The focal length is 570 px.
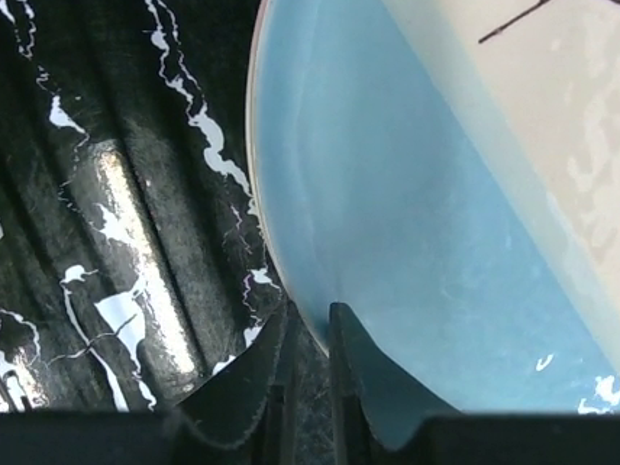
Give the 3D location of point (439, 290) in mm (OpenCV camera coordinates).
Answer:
(37, 16, 160)

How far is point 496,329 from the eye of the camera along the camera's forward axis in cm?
16.2

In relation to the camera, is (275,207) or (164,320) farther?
(164,320)

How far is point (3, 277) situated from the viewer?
6.82 inches

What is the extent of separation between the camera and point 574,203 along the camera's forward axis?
15.2 cm

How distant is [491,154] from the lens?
147 millimetres

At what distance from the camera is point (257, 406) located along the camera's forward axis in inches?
3.15

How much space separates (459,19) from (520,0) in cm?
1.5

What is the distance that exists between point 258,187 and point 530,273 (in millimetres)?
80

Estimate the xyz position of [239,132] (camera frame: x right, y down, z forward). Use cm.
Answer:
(-1.9, -2.8, 15.8)

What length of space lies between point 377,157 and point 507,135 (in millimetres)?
34

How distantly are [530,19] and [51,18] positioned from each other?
12.1 cm

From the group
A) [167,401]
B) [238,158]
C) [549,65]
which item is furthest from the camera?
[167,401]

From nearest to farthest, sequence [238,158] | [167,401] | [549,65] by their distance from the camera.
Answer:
1. [549,65]
2. [238,158]
3. [167,401]

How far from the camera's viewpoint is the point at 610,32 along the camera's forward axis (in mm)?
134

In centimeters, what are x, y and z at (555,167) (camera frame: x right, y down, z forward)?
(6.5, -1.7, 14.8)

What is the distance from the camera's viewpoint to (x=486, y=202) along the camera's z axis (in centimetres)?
15.2

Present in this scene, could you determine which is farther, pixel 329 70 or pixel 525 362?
pixel 525 362

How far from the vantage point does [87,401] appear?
7.25 inches

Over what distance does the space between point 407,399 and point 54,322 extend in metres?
0.134

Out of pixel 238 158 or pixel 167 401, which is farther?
pixel 167 401

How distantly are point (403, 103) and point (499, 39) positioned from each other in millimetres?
27

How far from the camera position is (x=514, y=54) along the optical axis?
0.138 m
